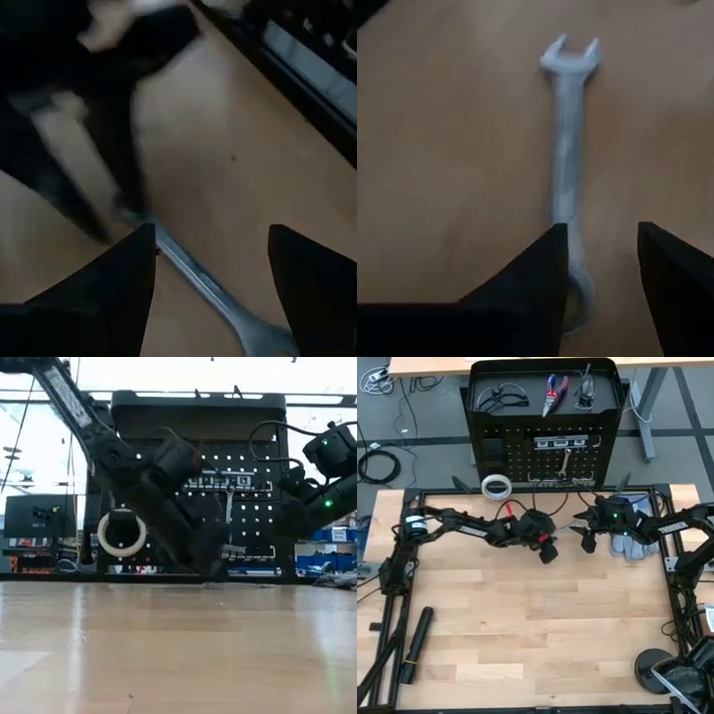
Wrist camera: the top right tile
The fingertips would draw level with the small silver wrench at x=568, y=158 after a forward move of 0.034 m.
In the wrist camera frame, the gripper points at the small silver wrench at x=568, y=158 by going up.
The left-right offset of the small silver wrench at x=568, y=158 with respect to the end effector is 0.011 m to the left.
